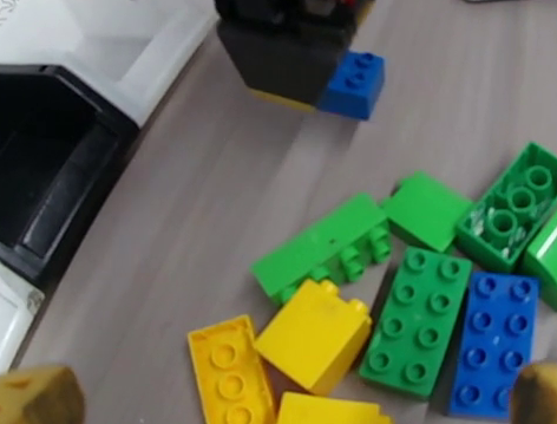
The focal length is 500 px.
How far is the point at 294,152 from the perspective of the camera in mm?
291

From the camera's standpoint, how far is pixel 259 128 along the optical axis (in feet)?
1.017

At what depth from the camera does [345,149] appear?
11.13 inches

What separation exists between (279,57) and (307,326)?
0.378 ft

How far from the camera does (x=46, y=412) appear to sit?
0.081 meters

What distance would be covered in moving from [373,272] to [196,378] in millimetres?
102

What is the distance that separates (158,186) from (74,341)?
0.367 ft

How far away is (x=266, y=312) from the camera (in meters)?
0.244

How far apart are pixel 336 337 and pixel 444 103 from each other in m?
0.162

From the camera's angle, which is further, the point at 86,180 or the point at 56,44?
the point at 56,44

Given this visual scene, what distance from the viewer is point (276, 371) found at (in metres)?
0.225

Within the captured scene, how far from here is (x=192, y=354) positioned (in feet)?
0.746

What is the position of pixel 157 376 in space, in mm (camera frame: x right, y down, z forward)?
(-62, 85, 240)

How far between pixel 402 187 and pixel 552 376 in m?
0.164

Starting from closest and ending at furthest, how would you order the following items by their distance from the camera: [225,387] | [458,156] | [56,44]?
[225,387]
[458,156]
[56,44]

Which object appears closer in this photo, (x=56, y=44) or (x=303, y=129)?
(x=303, y=129)

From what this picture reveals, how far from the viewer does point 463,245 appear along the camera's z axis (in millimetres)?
220

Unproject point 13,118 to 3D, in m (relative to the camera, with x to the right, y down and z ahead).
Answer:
(-0.221, -0.072, 0.362)

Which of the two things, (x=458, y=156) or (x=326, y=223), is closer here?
(x=326, y=223)

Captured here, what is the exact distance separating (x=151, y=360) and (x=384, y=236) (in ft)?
0.441

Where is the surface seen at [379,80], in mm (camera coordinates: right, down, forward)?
(56, -71, 262)

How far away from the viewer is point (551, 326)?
19.7 centimetres

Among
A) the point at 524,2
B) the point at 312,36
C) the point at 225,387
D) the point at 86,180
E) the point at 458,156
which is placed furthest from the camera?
the point at 524,2
